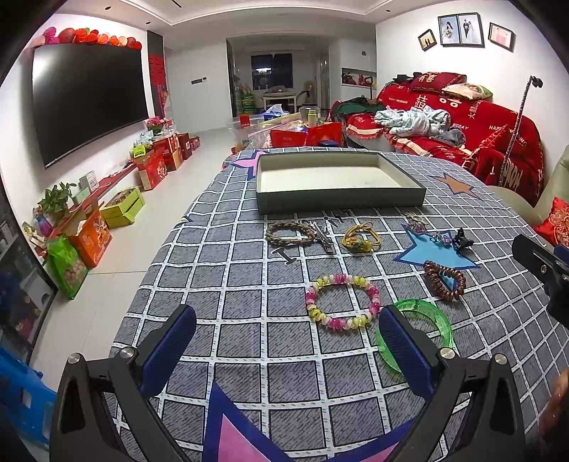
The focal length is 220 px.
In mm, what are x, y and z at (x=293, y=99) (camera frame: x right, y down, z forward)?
(162, -3820, 4939)

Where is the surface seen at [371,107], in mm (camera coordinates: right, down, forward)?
(1184, -1896, 2481)

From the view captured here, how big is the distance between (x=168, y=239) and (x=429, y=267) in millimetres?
337

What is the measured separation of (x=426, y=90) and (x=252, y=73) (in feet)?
15.298

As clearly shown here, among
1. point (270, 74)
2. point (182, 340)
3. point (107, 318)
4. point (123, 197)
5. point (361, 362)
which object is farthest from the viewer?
point (270, 74)

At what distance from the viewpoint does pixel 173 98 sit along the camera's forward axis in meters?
3.540

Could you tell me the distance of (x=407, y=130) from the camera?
52.39 inches

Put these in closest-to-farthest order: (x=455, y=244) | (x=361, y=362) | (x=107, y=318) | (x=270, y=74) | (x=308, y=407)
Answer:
(x=308, y=407) → (x=361, y=362) → (x=455, y=244) → (x=107, y=318) → (x=270, y=74)

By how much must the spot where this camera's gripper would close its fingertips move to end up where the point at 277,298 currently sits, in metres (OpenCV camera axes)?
(-0.009, 0.017, 0.073)

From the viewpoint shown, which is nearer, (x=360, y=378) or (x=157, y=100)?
(x=360, y=378)

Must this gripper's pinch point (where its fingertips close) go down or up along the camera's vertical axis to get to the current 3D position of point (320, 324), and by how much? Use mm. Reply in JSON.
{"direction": "down", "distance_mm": 36}

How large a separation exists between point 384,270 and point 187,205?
1.639 meters

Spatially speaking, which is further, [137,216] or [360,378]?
[137,216]

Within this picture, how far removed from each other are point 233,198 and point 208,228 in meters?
0.093

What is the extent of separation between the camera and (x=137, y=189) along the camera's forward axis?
5.027 ft

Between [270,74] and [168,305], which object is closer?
[168,305]

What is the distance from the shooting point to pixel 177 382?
136mm

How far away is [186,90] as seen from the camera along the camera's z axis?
3.518 meters

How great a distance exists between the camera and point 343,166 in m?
0.480

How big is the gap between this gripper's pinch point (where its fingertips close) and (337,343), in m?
0.073

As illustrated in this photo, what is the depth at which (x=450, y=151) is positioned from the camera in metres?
1.038

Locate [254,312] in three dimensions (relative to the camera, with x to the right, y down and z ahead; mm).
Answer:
(-30, 64, 193)

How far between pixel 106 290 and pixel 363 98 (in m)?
3.621

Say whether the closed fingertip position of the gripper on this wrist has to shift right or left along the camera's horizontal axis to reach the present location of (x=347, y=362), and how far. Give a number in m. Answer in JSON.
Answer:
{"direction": "right", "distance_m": 0.048}

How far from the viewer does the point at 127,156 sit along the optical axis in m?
1.974

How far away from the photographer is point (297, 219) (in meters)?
0.309

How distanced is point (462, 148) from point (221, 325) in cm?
193.0
